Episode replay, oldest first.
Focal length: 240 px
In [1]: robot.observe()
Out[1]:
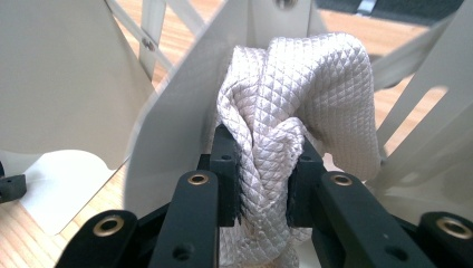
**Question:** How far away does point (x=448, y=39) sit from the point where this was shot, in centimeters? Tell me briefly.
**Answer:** 9.4 cm.

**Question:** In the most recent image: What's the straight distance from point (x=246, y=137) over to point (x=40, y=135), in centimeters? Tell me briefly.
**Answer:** Roughly 13.6 cm.

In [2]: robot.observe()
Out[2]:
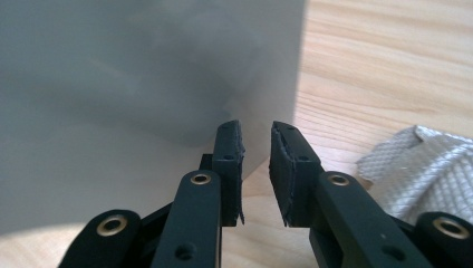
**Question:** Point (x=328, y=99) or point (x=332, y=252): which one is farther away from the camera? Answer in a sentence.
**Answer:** The farther one is point (x=328, y=99).

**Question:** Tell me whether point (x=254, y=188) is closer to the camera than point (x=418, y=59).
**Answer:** yes

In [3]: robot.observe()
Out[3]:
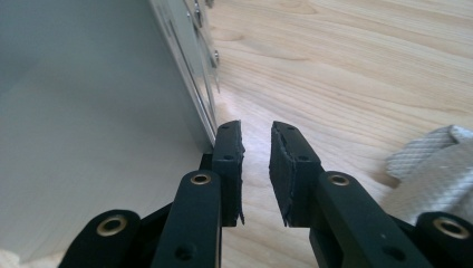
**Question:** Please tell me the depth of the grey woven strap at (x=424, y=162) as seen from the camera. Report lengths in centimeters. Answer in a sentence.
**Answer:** The depth is 13.1 cm.

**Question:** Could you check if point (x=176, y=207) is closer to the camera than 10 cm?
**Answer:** yes

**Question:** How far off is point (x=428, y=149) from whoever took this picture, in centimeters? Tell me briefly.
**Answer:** 13.5 cm from the camera.

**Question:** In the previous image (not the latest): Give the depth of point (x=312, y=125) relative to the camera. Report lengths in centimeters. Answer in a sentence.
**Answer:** I'd say 17.6 cm.

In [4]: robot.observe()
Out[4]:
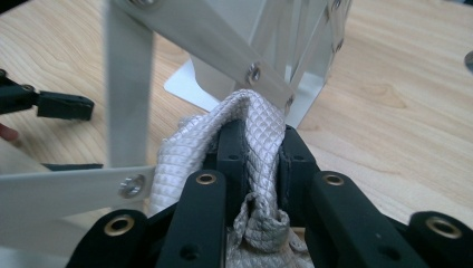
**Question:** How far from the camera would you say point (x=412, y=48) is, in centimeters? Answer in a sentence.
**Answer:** Point (x=412, y=48) sits about 23.8 cm away.

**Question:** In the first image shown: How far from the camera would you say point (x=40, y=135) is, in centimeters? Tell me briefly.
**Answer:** 14.5 cm or so.

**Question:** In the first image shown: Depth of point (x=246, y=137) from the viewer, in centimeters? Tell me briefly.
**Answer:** Around 8.5 cm.

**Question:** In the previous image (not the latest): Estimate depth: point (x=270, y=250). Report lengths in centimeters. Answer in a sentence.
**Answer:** I'd estimate 13.6 cm.

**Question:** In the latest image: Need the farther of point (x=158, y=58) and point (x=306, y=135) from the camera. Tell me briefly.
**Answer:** Point (x=158, y=58), by depth.

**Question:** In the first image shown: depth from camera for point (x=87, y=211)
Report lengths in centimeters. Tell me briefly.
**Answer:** Looks like 21.3 cm.

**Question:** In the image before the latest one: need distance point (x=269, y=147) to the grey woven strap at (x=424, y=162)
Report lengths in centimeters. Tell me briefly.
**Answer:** Close to 8.8 cm.

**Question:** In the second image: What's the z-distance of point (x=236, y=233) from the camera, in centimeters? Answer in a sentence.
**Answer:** The depth is 14.4 cm.

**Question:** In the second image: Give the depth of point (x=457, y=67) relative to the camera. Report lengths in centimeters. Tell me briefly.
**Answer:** Roughly 18.5 cm.

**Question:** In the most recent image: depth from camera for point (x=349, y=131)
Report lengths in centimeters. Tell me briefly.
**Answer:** Estimated at 19.5 cm.

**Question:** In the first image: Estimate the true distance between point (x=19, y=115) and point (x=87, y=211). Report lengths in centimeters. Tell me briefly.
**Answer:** 11.4 cm or so.

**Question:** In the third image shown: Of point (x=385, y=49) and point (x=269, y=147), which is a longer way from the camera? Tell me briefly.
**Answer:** Point (x=385, y=49), I'd say.

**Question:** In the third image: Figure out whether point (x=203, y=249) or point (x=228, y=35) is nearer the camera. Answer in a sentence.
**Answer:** Point (x=203, y=249) is closest.

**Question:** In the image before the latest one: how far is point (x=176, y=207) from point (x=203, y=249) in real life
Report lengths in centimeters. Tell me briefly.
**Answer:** Just about 1.5 cm.

